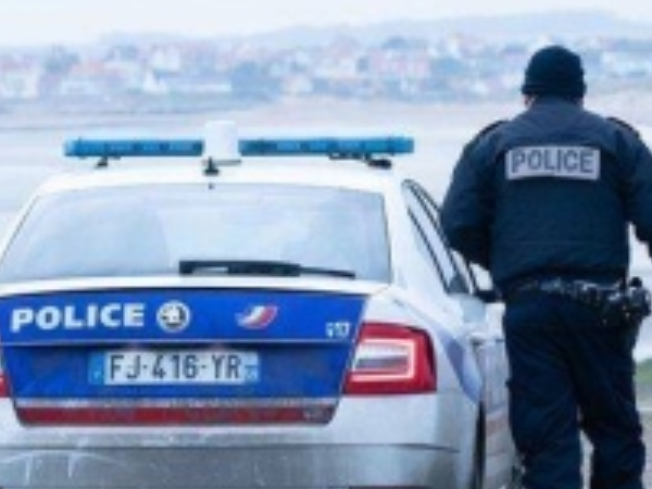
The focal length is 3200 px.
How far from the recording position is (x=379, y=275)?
11.1 m

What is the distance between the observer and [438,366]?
1085 cm

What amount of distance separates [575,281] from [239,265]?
1.29 meters

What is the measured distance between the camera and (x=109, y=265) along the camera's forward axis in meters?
11.2

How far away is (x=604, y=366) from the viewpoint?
456 inches

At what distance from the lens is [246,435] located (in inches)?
416

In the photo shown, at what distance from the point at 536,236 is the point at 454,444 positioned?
976 mm

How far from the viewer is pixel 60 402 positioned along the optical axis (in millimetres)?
10653

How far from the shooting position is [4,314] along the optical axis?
1080 cm

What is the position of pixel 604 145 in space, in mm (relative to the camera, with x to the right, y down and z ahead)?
(1005, -359, 11542)

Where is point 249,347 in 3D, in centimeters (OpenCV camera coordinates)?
(-25, 34, 1060)

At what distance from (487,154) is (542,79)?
373 millimetres

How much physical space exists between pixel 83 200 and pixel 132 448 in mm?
1341

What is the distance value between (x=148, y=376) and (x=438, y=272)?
1677 millimetres

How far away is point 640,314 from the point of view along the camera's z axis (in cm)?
1159

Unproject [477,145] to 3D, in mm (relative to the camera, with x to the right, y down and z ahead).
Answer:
(549, -360, 11602)

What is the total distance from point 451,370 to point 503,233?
77cm

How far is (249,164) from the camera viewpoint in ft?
39.6
